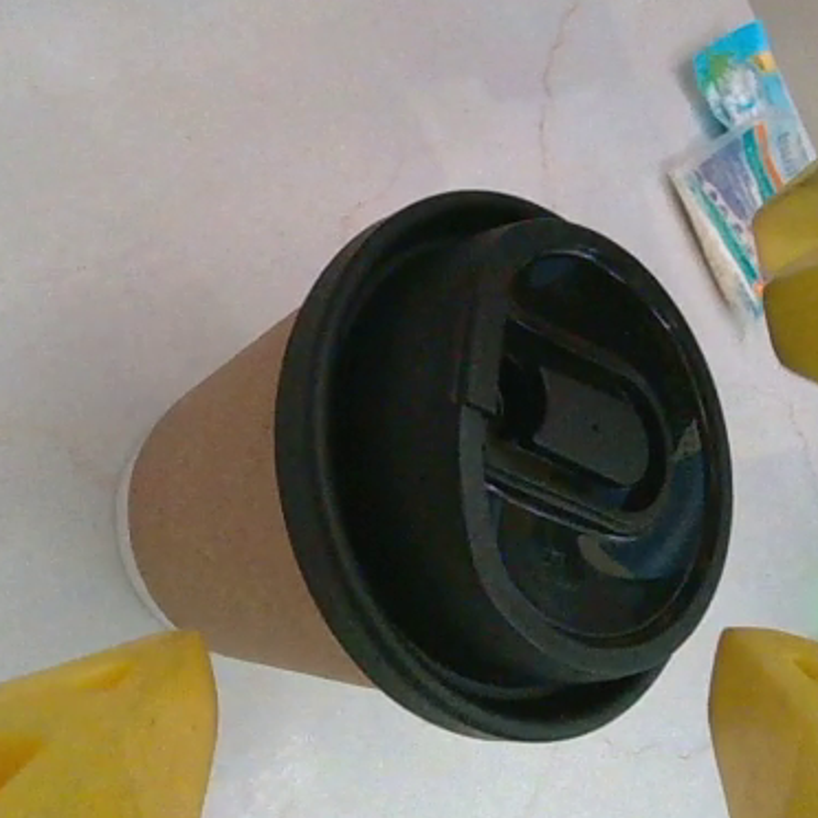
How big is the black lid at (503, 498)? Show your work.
True size ≈ 8.3 cm
Opposite edges: (503, 196), (503, 735)
Apparent size = 735 - 196 = 539 px
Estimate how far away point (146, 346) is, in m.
0.204
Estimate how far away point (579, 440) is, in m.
0.126
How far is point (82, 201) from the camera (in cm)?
20.2
